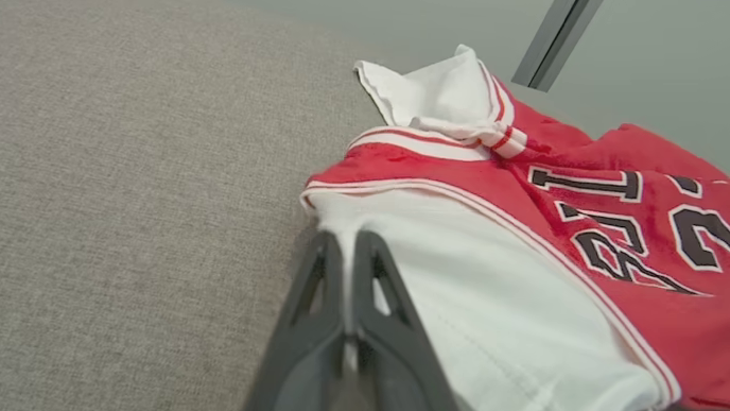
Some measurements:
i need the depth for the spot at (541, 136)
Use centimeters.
31.2
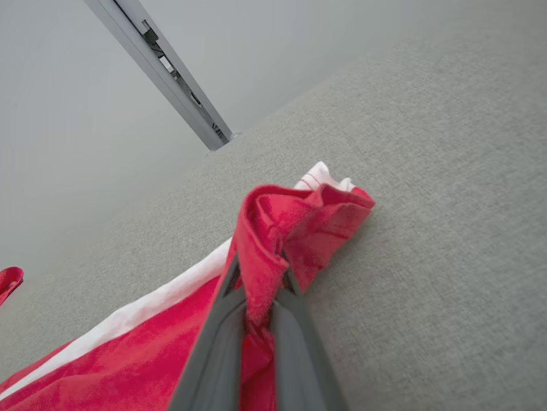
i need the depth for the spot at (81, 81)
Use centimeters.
49.2
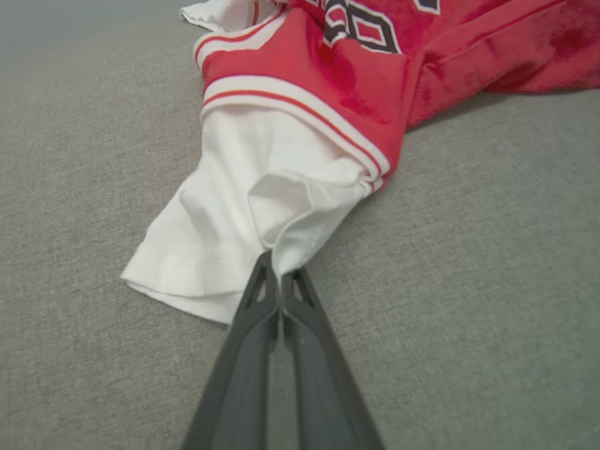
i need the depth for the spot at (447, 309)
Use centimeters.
12.0
